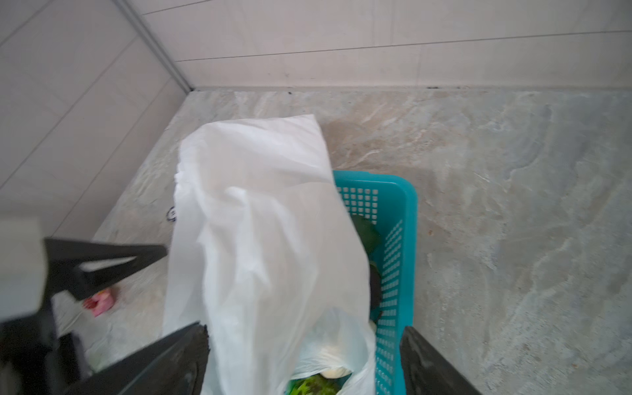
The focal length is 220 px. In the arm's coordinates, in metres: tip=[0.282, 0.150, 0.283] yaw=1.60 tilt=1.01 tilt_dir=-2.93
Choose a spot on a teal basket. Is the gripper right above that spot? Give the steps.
Teal basket: pixel (378, 196)
Going straight down, the gripper lands at: (356, 340)
Error right in the image ≈ 0.059 m
Error up in the image ≈ 0.167 m
Image right, in the arm's axes = (cos(yaw), sin(yaw)) = (cos(1.60), sin(1.60)) = (-0.029, 1.000)
Image up, in the arm's axes = (-sin(yaw), cos(yaw)) = (-1.000, -0.029)
Move = error right · image right + error up · image up = 0.059 · (-0.029, 1.000) + 0.167 · (-1.000, -0.029) = (-0.169, 0.054) m
New position = tip + move = (0.282, 0.150) + (-0.169, 0.054) = (0.113, 0.204) m
Length of the move = √((-0.169)² + 0.054²) = 0.177 m
Lined up (within 0.02 m)? 0.177 ≥ 0.02, so no
